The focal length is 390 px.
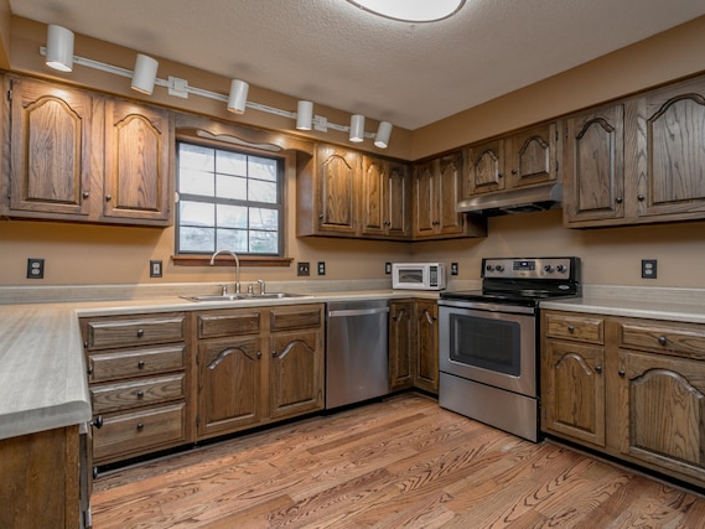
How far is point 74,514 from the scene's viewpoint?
0.66 meters

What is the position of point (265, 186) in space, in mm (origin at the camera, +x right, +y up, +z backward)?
(-727, 652, -3270)

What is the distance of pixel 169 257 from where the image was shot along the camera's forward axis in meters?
2.72

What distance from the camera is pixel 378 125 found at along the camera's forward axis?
3.60m

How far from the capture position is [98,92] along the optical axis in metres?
2.24

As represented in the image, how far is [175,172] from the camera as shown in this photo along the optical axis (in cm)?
273

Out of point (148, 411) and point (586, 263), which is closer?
point (148, 411)

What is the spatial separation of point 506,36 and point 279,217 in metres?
2.03

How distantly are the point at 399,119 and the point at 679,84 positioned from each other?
1943 millimetres

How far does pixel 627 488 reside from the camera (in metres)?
2.02

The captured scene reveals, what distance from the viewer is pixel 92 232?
2438 mm

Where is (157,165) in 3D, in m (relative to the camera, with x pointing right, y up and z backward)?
(-1.22, 0.62, -2.42)

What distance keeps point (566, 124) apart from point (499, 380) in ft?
5.86

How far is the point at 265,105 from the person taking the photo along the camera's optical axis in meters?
2.88

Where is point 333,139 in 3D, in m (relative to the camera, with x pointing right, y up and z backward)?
(-0.16, 1.03, -3.24)

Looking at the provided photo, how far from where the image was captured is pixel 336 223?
3.25 metres

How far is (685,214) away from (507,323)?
1117mm

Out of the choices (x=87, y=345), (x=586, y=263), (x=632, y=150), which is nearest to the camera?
(x=87, y=345)

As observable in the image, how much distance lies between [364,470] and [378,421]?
66 centimetres

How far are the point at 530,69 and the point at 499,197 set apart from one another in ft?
2.83

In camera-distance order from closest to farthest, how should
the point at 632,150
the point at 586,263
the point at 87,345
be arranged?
the point at 87,345, the point at 632,150, the point at 586,263

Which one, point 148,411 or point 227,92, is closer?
point 148,411
